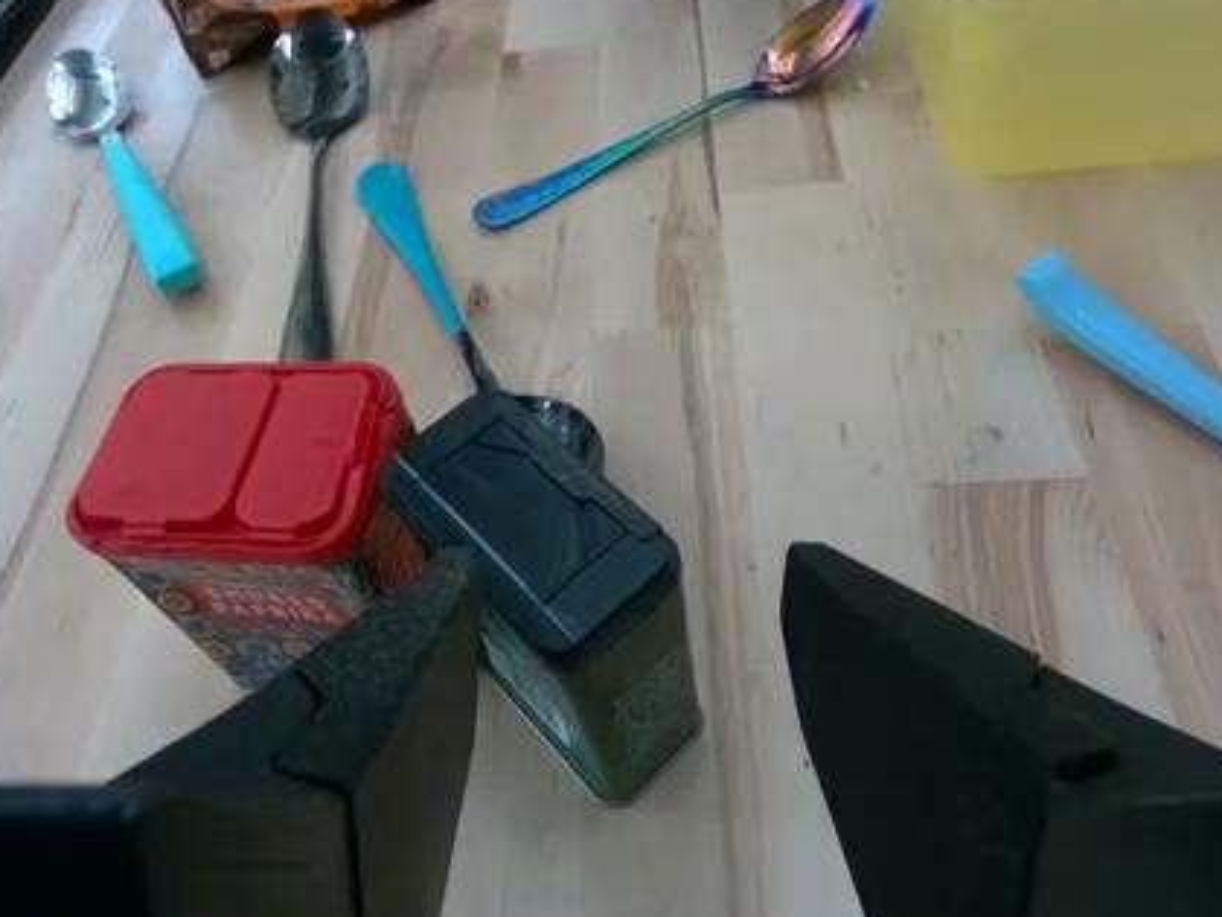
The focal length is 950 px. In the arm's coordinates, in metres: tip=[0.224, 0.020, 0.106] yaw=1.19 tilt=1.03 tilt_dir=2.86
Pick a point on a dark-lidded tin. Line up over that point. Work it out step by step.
Dark-lidded tin: at (496, 496)
Where the gripper would land: (696, 854)
Gap right in the picture ≈ -0.027 m
Gap up in the picture ≈ 0.043 m
Picture right, in the arm's axes = (cos(yaw), sin(yaw)) = (cos(1.19), sin(1.19)) = (0.372, 0.928)
Picture up, in the arm's axes = (-sin(yaw), cos(yaw)) = (-0.928, 0.372)
Move = gap right × picture right + gap up × picture up = -0.027 × (0.372, 0.928) + 0.043 × (-0.928, 0.372) = (-0.050, -0.009) m
Target = tip + move = (0.224, 0.020) + (-0.050, -0.009) = (0.174, 0.011) m
Length of the move = √((-0.050)² + (-0.009)²) = 0.051 m
Lined up already (within 0.02 m)? 0.051 ≥ 0.02, so no
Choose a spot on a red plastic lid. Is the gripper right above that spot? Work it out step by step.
Red plastic lid: at (242, 449)
Where the gripper would land: (696, 854)
Gap right in the picture ≈ -0.080 m
Gap up in the picture ≈ 0.061 m
Picture right, in the arm's axes = (cos(yaw), sin(yaw)) = (cos(1.19), sin(1.19)) = (0.372, 0.928)
Picture up, in the arm's axes = (-sin(yaw), cos(yaw)) = (-0.928, 0.372)
Move = gap right × picture right + gap up × picture up = -0.080 × (0.372, 0.928) + 0.061 × (-0.928, 0.372) = (-0.086, -0.052) m
Target = tip + move = (0.224, 0.020) + (-0.086, -0.052) = (0.138, -0.032) m
Length of the move = √((-0.086)² + (-0.052)²) = 0.100 m
Lined up (within 0.02 m)? 0.100 ≥ 0.02, so no
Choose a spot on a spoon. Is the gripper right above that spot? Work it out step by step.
Spoon: at (819, 33)
Where the gripper would land: (696, 854)
Gap right in the picture ≈ 0.077 m
Gap up in the picture ≈ 0.284 m
Picture right, in the arm's axes = (cos(yaw), sin(yaw)) = (cos(1.19), sin(1.19)) = (0.372, 0.928)
Picture up, in the arm's axes = (-sin(yaw), cos(yaw)) = (-0.928, 0.372)
Move = gap right × picture right + gap up × picture up = 0.077 × (0.372, 0.928) + 0.284 × (-0.928, 0.372) = (-0.235, 0.177) m
Target = tip + move = (0.224, 0.020) + (-0.235, 0.177) = (-0.011, 0.197) m
Length of the move = √((-0.235)² + 0.177²) = 0.294 m
Lined up (within 0.02 m)? 0.294 ≥ 0.02, so no
